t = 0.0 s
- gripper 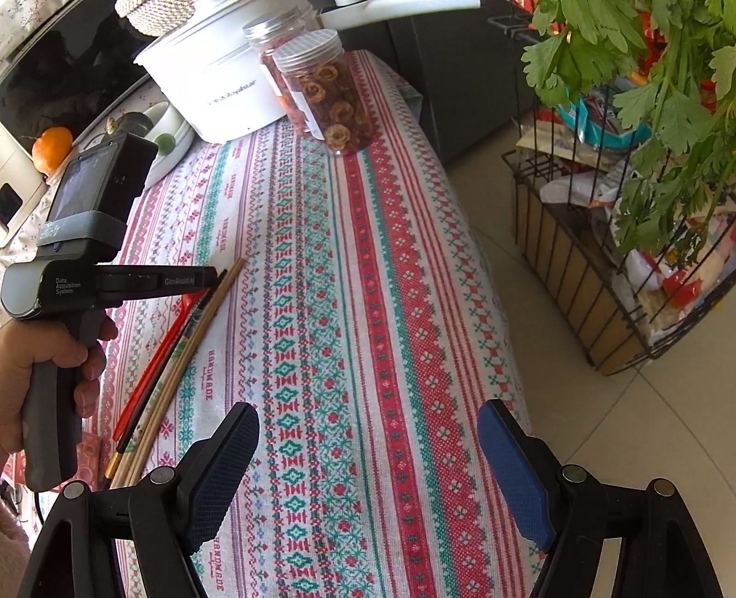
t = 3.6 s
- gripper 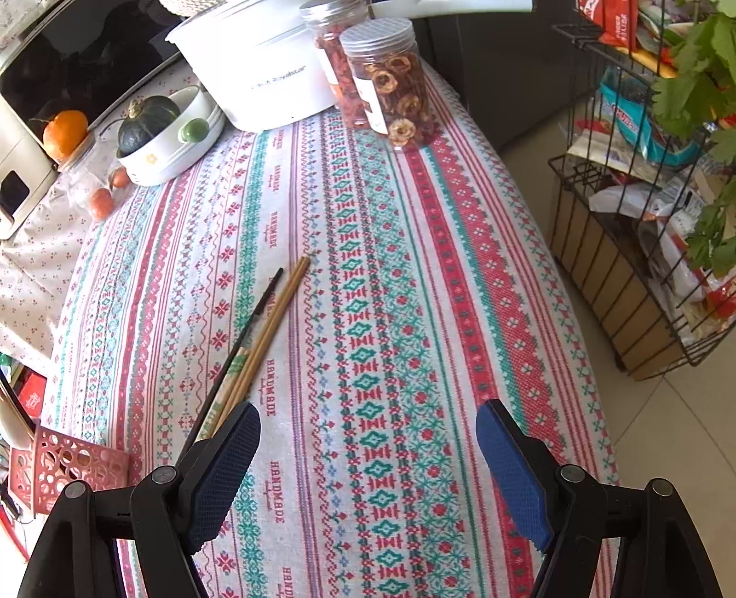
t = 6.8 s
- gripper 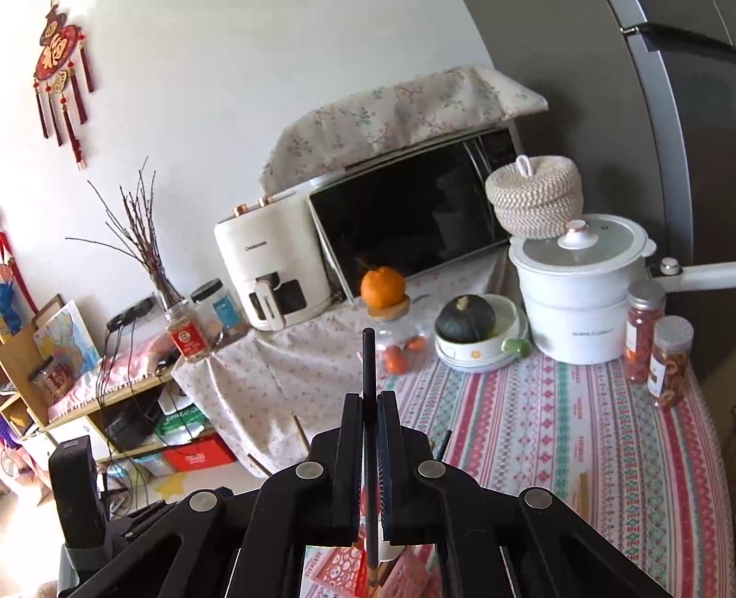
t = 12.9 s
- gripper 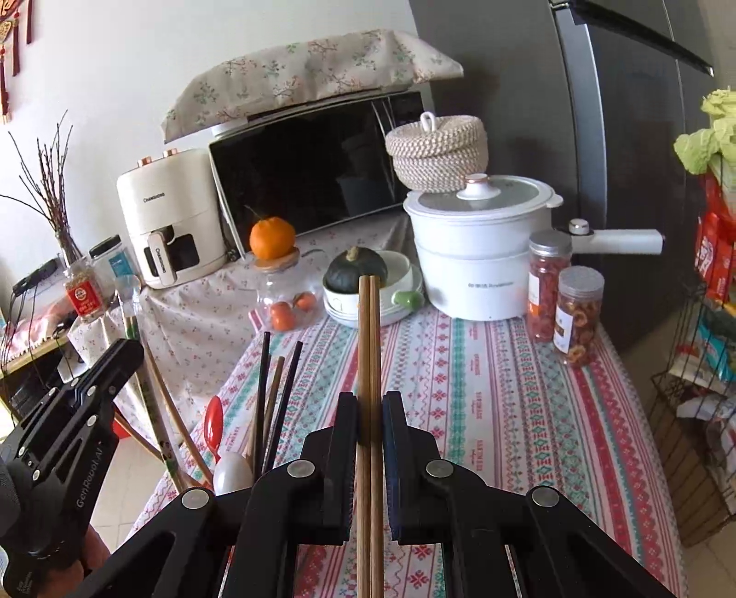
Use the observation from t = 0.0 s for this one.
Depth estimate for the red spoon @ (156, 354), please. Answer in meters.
0.256m
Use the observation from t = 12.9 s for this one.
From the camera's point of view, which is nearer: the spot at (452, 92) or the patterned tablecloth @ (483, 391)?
the patterned tablecloth @ (483, 391)
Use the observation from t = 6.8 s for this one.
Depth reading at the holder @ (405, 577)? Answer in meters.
0.239m
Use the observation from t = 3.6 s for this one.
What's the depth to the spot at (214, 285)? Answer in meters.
0.282m
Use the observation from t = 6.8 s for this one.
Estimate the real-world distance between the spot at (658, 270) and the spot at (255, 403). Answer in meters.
0.953m
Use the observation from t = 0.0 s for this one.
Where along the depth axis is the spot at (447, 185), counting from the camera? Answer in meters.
0.269m
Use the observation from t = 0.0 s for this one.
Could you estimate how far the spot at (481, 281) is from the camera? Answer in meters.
0.222m
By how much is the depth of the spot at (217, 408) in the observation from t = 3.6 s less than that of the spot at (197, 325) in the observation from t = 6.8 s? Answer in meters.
0.577m
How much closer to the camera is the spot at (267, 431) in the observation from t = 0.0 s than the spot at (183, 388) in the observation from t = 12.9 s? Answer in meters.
0.530m
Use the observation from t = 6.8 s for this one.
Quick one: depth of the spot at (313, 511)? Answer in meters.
0.068m
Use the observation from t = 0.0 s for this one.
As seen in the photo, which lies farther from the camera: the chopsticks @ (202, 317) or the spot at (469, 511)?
the chopsticks @ (202, 317)
